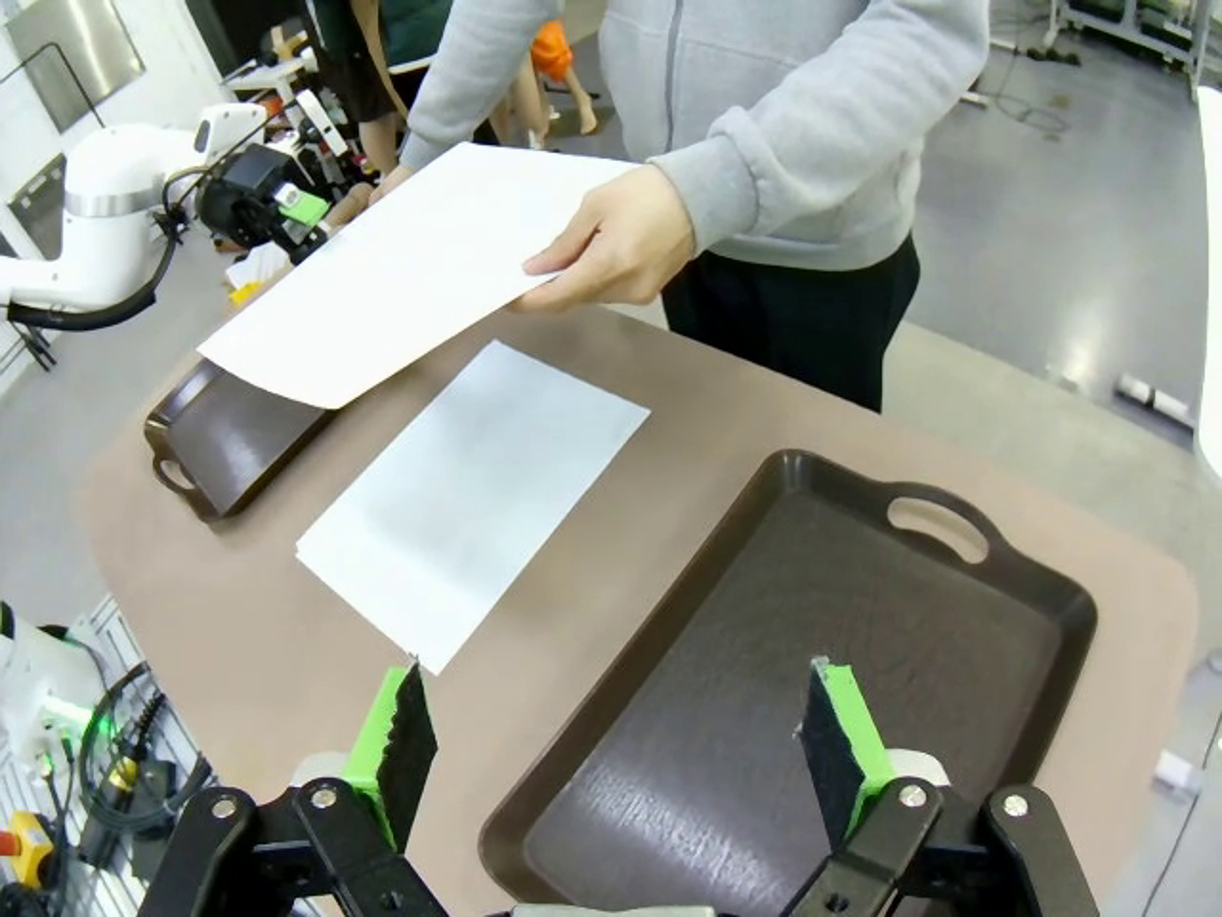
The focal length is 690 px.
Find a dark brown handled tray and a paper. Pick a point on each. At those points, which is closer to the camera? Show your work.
Dark brown handled tray: at (673, 797), depth ~ 42.2 cm
Paper: at (422, 545), depth ~ 58.7 cm
Comparison: 42.2 < 58.7
Closer: dark brown handled tray
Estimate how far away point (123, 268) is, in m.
0.532
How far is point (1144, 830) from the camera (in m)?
0.923
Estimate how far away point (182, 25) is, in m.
2.798
